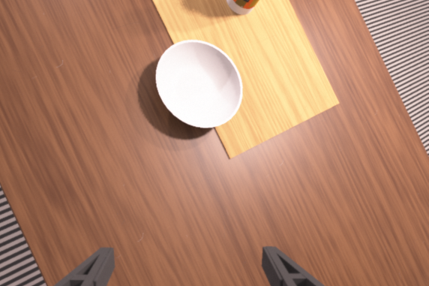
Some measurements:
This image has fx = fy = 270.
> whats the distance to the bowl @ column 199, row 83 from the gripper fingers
0.349 m
